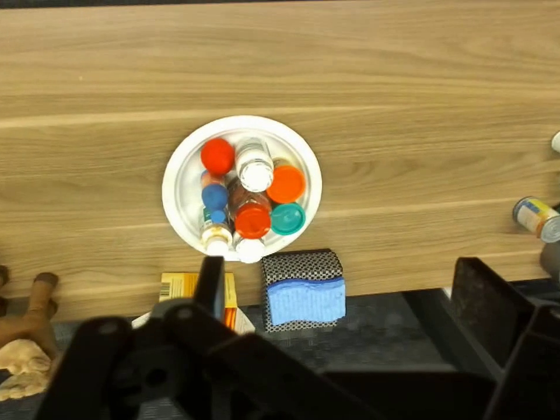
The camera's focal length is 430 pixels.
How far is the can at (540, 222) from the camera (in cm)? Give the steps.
Physical size ≈ 4.5 cm
Edge pixels: (534, 233), (550, 207)
Size in the image = sqrt((550 - 534)^2 + (233 - 207)^2) = 31 px
Distance from the camera = focal length * physical size / size in the image = 430 * 4.5 / 31 = 62.4 cm
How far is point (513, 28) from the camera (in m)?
0.538
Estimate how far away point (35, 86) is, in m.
0.507
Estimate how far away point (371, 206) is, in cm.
64.7
